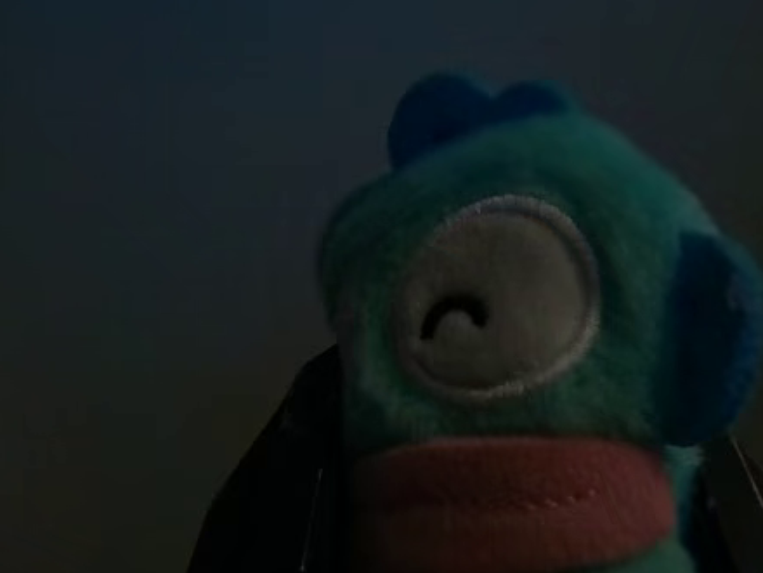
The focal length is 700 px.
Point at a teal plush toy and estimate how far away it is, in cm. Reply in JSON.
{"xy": [547, 316], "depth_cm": 7.3}
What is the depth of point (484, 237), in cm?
7.7
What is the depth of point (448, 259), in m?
0.08
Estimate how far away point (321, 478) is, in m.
0.08
